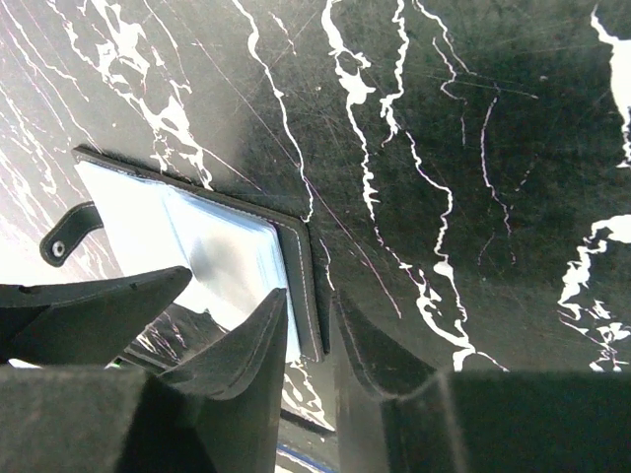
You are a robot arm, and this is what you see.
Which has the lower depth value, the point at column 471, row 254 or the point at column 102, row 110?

point at column 471, row 254

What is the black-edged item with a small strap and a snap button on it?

It looks like a small wallet or card holder with pale contents inside.

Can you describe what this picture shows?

Your dark gripper fingers are over a black-edged wallet-like item with a snap strap and a pale interior, lying on a dark surface with white marble-like veins.

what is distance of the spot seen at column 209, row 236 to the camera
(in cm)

21.5

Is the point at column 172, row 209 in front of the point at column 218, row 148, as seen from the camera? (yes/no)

No.

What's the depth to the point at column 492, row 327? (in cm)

15.6

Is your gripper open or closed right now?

Your gripper looks open, with its dark fingers spread apart.

